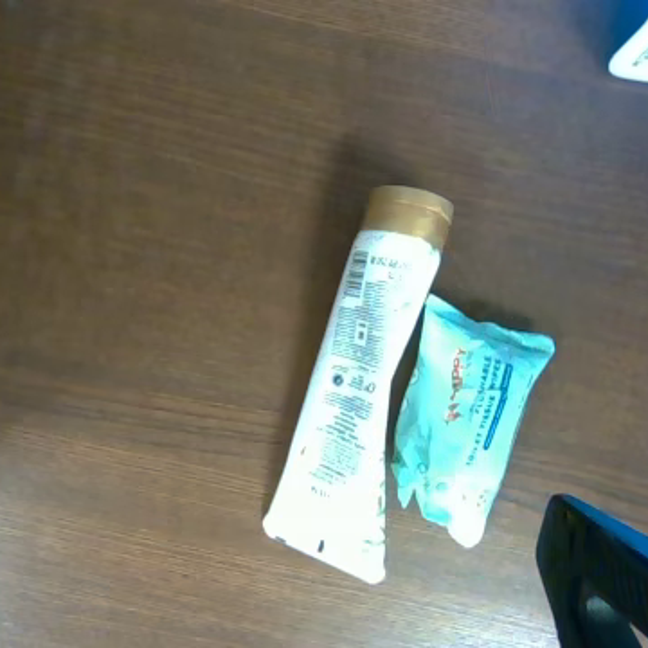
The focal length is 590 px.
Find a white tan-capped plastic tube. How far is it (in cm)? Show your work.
Position in the image: (328, 506)
Opposite edges: (321, 560), (392, 187)
Size in the image = sqrt((392 - 321)^2 + (560 - 187)^2) = 380 px
Actual size: about 21.1 cm
Distance from the camera = focal length * actual size / size in the image = 590 * 21.1 / 380 = 32.8 cm
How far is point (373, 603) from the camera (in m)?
0.357
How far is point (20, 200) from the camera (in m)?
0.354
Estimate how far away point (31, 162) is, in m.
0.354
